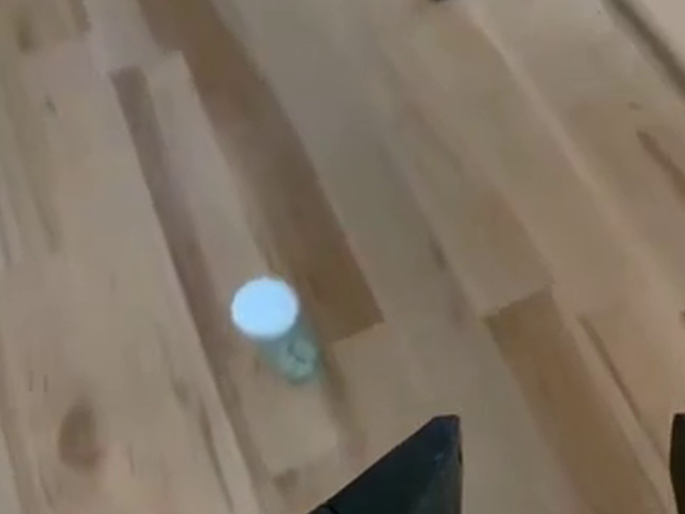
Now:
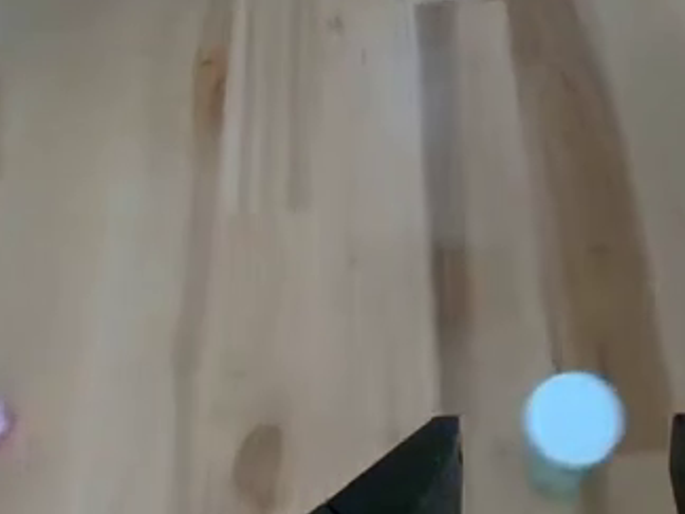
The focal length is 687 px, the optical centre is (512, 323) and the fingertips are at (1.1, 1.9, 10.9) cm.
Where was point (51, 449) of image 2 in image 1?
out of view
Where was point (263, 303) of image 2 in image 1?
[48, 328]
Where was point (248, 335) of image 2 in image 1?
[43, 354]
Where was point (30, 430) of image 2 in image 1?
out of view
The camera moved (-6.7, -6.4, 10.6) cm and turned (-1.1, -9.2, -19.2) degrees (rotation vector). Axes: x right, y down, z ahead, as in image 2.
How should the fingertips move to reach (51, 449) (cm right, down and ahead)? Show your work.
Same point in image 1: out of view, so can't triangulate
Depth ≈ 24.4 cm
Right of the camera ≈ -16.6 cm
Down from the camera ≈ 4.5 cm
From the fingertips = (right, down, depth) − fingertips = (-16.6, 4.5, 24.4) − (1.1, 1.9, 10.9) = (-17.7, 2.6, 13.5) cm
Between the fingers? no
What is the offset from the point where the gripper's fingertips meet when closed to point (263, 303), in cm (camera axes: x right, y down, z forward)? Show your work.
Same point in image 1: (48, 328)
Lens distortion: small
Corrected for the turn = (48, 328) rotated by (1.1, 9.2, 19.2) degrees = (215, 192)
Disparity in y = 192 − 303 = -111 px
Pixels from centre = 192 − 323 = -131 px
Depth = (focal length × move down − pixels from centre × move ahead) ÷ disparity = (687 × (-6.4) − (-131) × 10.6) ÷ (-111) = (-4396.8 − (-1388.6)) ÷ (-111) = -3008.2 ÷ (-111) = 27.1 cm
Right of the camera = (x − centre x) × depth ÷ focal length = (263 − 512) × 27.1 ÷ 687 = -9.8 cm
Down from the camera = (y − centre y) × depth ÷ focal length = (303 − 323) × 27.1 ÷ 687 = -0.8 cm
From the fingertips = (right, down, depth) − fingertips = (-9.8, -0.8, 27.1) − (1.1, 1.9, 10.9) = (-10.9, -2.7, 16.2) cm
Between the fingers? no
